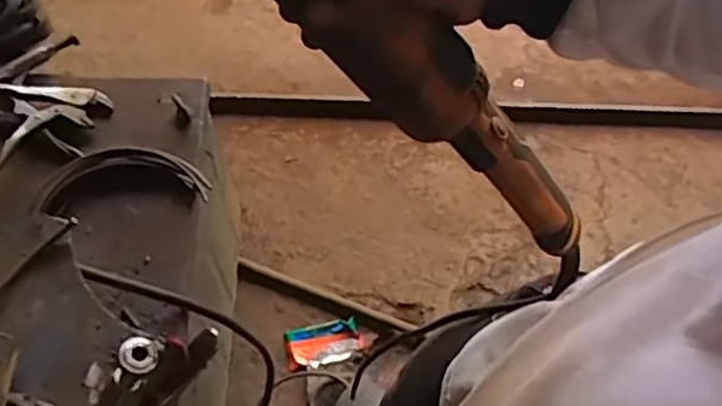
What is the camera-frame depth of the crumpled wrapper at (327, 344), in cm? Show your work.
Opposite edges: (286, 354), (365, 336)
Actual span across the line of sight ≈ 15.1 cm
Apparent span = √((365 - 286)² + (354 - 336)²) = 81 px
Focal length ≈ 720 px
Distance from the camera = focal length · actual span / apparent span = 720 · 15.1 / 81 = 134.2 cm
